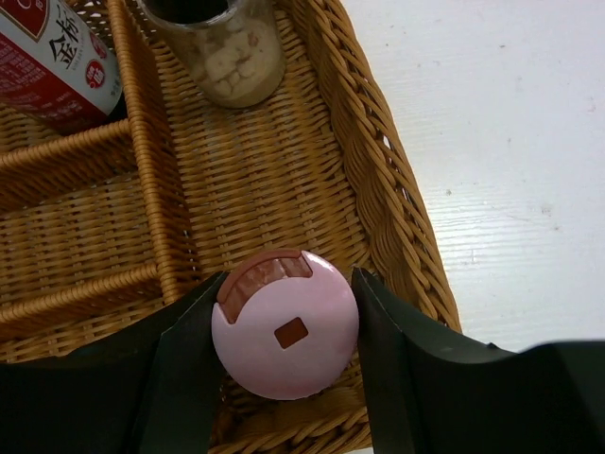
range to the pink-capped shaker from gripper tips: 4 centimeters
